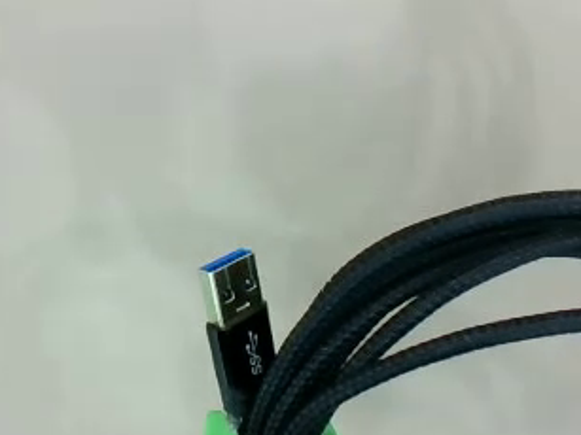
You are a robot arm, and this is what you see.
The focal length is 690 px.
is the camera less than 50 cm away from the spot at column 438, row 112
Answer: yes
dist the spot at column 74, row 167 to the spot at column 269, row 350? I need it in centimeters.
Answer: 10.7
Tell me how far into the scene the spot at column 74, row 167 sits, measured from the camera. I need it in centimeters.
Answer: 21.8
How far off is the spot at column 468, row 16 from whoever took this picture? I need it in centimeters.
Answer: 20.9
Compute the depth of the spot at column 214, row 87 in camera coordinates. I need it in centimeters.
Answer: 21.3
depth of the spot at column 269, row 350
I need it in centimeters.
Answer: 14.8
